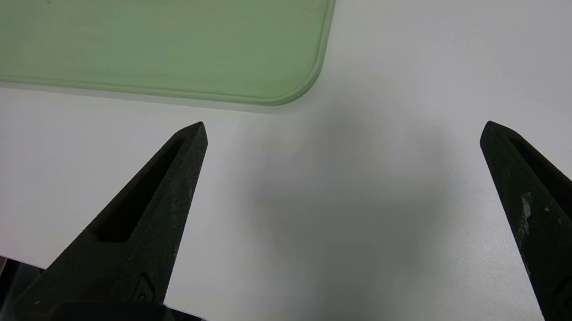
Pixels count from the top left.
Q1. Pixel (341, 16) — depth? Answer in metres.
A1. Pixel (341, 16) sits about 0.25 metres away.

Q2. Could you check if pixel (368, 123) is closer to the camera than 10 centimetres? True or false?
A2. False.

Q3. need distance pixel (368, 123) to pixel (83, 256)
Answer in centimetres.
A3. Roughly 18 centimetres.

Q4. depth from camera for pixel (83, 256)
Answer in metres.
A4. The camera is 0.07 metres from pixel (83, 256).

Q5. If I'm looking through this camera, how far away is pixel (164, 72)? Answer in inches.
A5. 11 inches, roughly.

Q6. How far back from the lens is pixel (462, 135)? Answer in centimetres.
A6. Roughly 20 centimetres.

